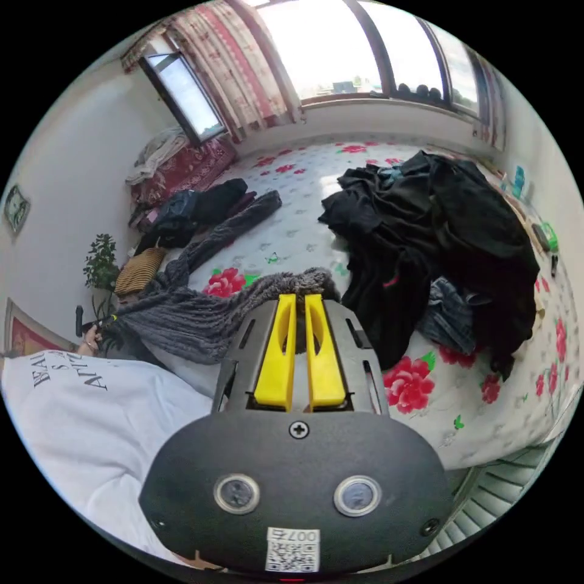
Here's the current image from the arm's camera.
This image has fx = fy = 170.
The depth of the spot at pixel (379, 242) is 45.3 cm.
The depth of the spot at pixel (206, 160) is 152.9 cm.
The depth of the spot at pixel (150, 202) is 130.4 cm.
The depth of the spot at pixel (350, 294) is 51.9 cm.
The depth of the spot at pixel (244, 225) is 89.7 cm.
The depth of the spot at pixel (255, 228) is 90.2 cm.
